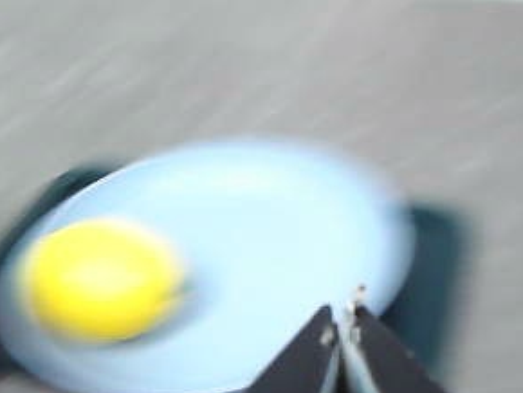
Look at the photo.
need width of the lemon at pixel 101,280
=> ~7.4 centimeters
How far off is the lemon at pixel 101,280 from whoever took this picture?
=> ~37.3 centimeters
